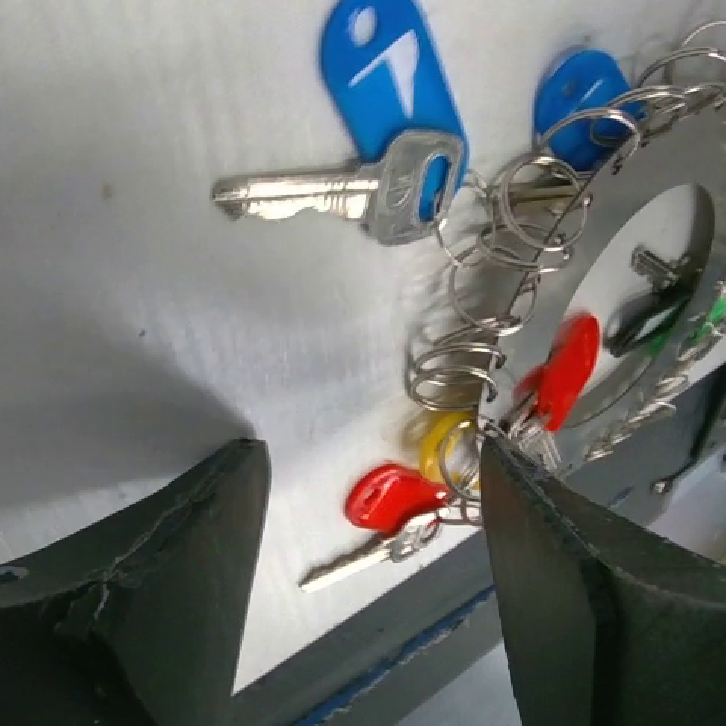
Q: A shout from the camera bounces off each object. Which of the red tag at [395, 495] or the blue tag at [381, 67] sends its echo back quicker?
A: the blue tag
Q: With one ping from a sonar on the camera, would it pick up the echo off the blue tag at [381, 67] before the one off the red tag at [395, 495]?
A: yes
